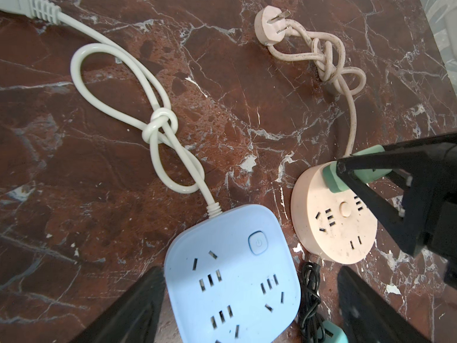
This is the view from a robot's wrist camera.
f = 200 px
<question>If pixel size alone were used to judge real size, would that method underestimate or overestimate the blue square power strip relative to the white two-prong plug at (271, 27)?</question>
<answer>overestimate</answer>
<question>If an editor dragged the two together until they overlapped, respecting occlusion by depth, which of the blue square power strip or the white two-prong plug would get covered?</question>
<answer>the white two-prong plug</answer>
